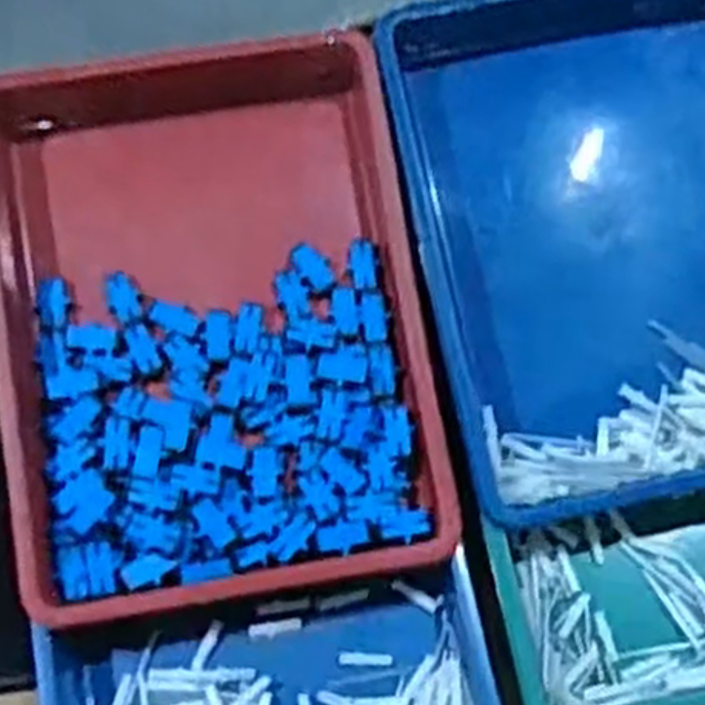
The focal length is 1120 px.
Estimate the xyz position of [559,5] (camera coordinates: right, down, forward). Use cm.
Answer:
(12.9, -21.5, 70.7)

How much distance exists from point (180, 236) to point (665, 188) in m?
0.298

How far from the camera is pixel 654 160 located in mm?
697

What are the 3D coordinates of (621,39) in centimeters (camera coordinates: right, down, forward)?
(17.0, -19.7, 71.2)

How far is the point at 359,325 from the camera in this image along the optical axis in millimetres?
661

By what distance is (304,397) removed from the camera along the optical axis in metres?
0.647

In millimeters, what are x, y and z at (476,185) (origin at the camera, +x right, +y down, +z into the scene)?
(75, -101, 684)

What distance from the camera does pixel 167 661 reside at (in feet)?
2.060

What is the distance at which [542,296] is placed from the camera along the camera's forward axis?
2.198ft

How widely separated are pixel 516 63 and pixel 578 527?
289 mm

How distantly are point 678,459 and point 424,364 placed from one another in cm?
15.6

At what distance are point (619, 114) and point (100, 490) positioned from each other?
0.387m

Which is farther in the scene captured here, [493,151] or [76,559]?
[493,151]

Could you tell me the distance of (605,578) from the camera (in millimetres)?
631

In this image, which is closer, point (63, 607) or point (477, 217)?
point (63, 607)

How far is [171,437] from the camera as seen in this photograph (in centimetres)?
64.3

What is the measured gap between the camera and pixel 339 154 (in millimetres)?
693

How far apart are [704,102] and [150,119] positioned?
342 mm

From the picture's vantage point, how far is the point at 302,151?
69.7 cm

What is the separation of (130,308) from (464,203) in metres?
0.206
